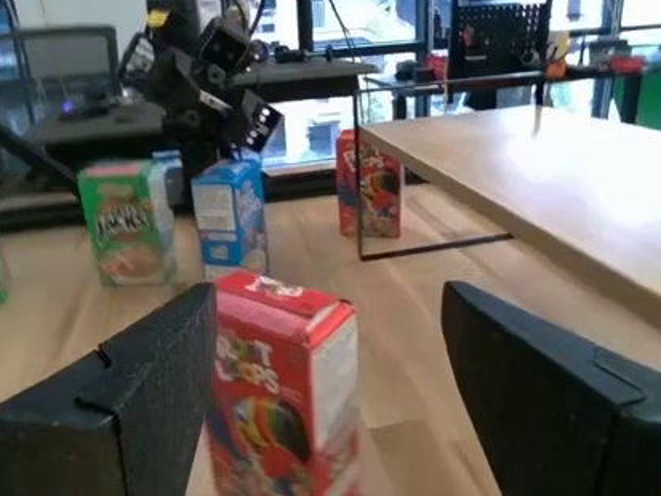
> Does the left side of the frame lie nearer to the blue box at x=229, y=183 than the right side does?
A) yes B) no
A
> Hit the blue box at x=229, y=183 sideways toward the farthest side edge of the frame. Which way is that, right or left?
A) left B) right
B
